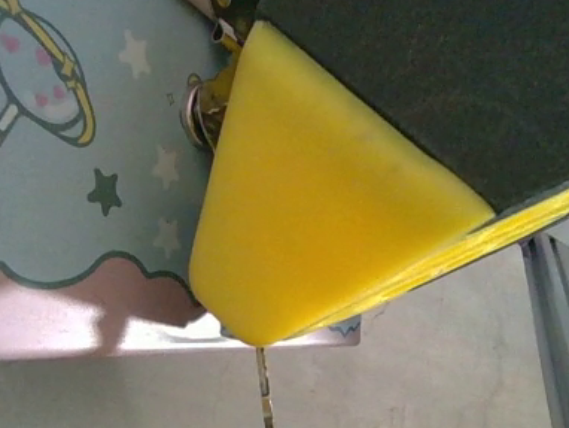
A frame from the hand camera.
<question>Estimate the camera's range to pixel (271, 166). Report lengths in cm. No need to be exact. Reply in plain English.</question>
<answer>Pixel (271, 166) is at a depth of 8 cm.</answer>
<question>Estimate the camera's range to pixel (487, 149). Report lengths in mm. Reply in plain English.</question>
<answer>Pixel (487, 149) is at a depth of 64 mm.</answer>
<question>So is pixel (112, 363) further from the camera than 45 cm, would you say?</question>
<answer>no</answer>
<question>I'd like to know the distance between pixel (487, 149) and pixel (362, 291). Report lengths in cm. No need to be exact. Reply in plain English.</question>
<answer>From pixel (487, 149) to pixel (362, 291) it is 2 cm.</answer>
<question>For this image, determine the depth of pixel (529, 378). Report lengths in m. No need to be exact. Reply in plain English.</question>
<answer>Pixel (529, 378) has a depth from the camera of 0.36 m.</answer>
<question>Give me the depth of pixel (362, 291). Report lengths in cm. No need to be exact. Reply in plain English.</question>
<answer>From where the picture was taken, pixel (362, 291) is about 7 cm away.</answer>
